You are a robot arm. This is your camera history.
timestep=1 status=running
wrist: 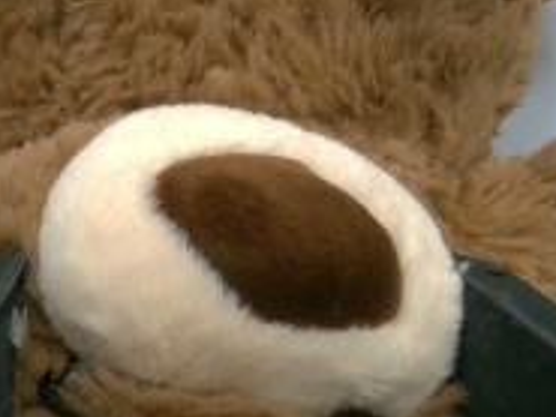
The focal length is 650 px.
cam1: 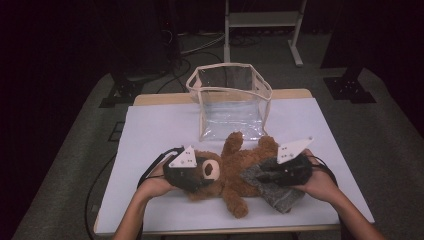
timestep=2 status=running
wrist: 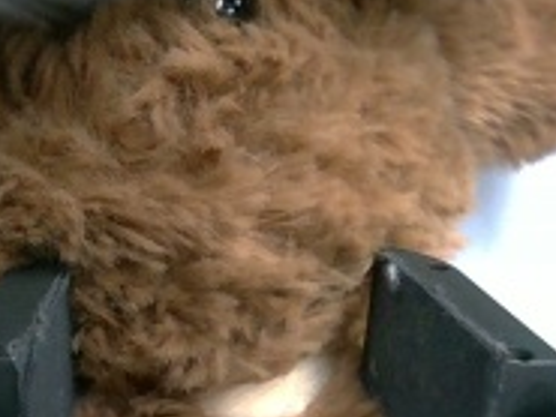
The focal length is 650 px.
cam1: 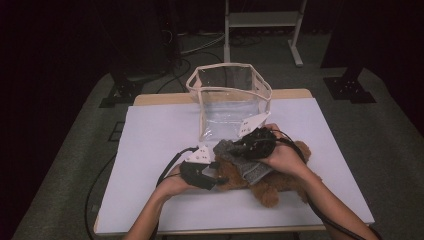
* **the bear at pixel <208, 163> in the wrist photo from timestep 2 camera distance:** 0.086 metres
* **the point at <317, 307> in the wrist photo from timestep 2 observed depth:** 0.091 metres
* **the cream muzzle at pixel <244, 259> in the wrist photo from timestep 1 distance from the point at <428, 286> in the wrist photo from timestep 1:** 0.027 metres
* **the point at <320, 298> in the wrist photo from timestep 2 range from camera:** 0.091 metres
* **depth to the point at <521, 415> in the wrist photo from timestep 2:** 0.070 metres
